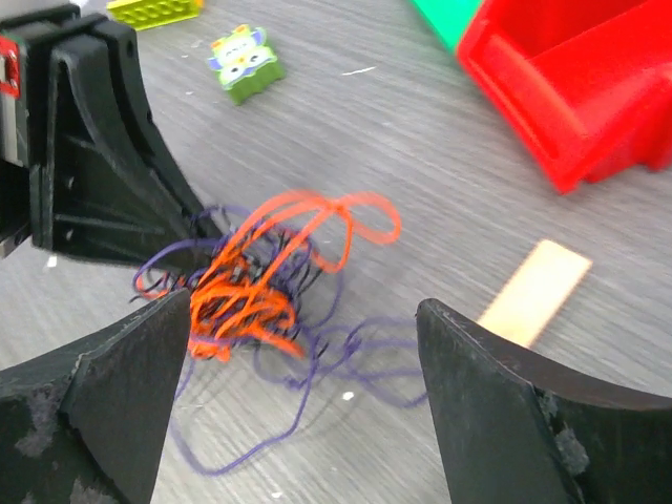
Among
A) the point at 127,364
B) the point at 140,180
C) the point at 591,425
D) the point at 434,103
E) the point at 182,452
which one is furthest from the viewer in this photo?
the point at 434,103

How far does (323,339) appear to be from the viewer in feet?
0.86

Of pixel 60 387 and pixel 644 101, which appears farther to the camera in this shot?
pixel 644 101

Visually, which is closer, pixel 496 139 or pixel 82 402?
pixel 82 402

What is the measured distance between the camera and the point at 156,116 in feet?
1.32

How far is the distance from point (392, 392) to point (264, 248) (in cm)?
10.0

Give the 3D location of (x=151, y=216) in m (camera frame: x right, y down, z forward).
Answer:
(-0.087, -0.017, 0.209)

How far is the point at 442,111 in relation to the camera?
0.31 meters

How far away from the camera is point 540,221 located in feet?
0.84

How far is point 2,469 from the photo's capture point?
58mm

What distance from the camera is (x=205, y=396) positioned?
26.8 cm

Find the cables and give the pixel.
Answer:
[256, 284]

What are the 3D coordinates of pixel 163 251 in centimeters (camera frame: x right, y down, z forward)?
(-8.5, 0.0, 21.8)

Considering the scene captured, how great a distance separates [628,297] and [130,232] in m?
0.24

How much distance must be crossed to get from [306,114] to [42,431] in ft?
1.02

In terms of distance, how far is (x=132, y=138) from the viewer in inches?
8.03

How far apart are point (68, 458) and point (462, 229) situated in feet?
0.76

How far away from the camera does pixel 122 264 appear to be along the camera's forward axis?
0.22 meters
